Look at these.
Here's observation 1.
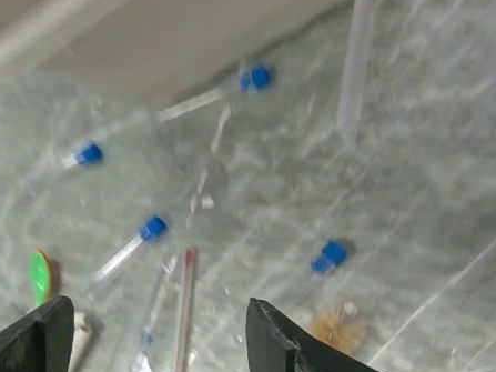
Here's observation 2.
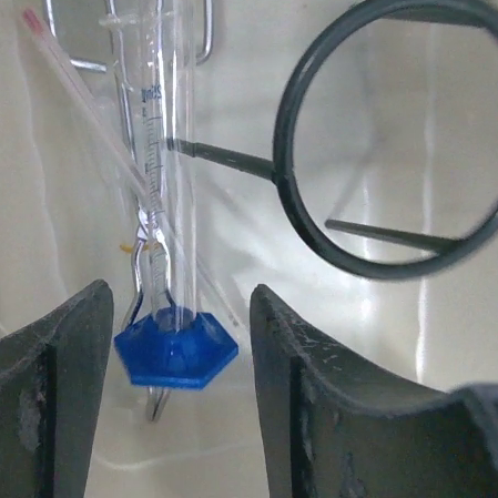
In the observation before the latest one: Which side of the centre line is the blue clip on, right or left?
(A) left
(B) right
B
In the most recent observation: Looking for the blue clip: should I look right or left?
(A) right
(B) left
B
